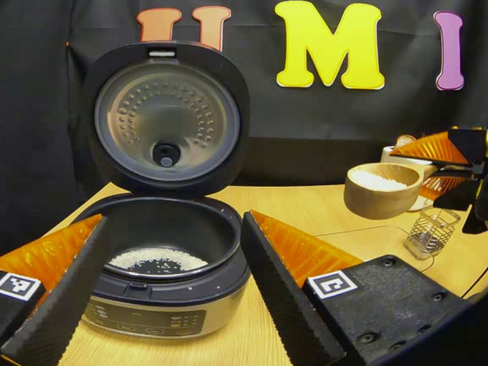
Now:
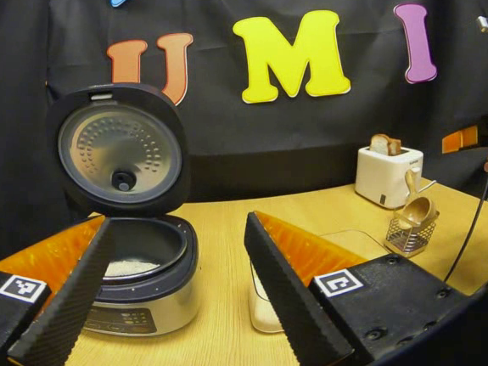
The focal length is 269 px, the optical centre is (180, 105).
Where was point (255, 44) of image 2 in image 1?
[295, 27]
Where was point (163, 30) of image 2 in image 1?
[200, 2]
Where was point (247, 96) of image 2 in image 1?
[281, 79]
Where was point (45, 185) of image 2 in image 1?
[53, 155]
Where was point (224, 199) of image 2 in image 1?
[248, 184]
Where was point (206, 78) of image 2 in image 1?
[241, 55]
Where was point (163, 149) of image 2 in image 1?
[219, 122]
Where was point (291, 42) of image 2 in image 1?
[332, 29]
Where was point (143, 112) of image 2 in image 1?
[206, 76]
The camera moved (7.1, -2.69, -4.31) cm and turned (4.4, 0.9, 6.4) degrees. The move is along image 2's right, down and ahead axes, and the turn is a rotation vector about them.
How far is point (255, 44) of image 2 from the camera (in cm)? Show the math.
In image 1: (295, 27)
Lens distortion: too large to triangulate
Estimated depth ≈ 75.4 cm
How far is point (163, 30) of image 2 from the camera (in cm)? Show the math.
In image 1: (200, 2)
Lens distortion: too large to triangulate
Estimated depth ≈ 85.0 cm
